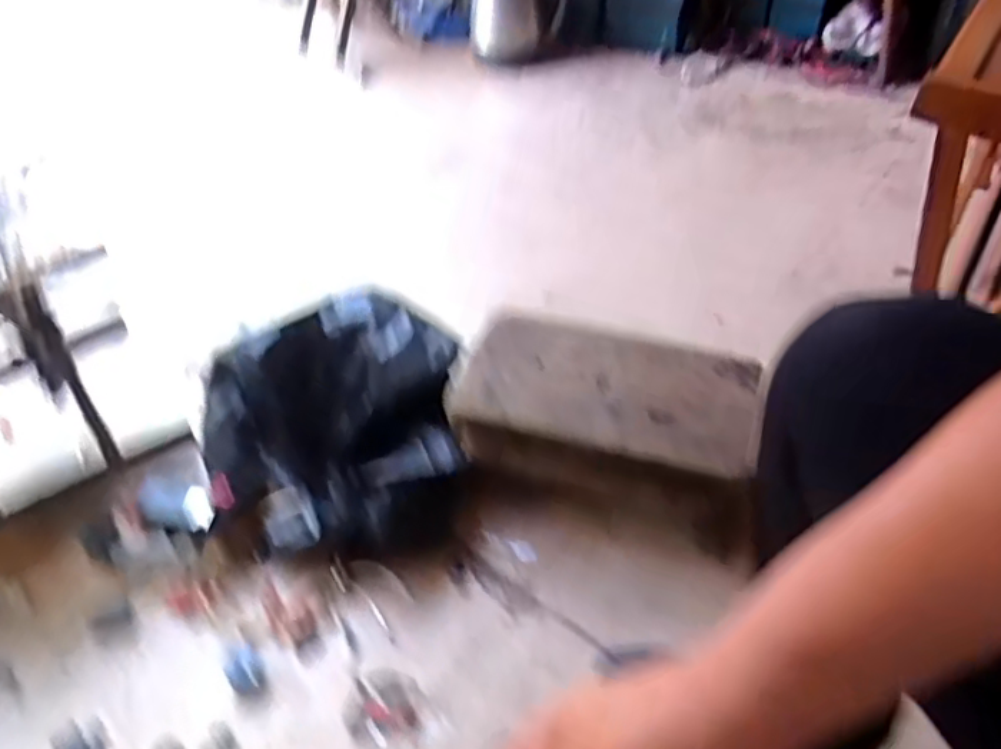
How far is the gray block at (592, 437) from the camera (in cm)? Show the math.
Edges: (467, 351), (754, 466)
Physical size ≈ 32.5 cm
Size in pixels = √((754 − 467)² + (466 − 351)²) = 309 px
Focal length ≈ 810 px
Distance = focal length × physical size ÷ size in pixels = 810 × 32.5 ÷ 309 = 85.2 cm
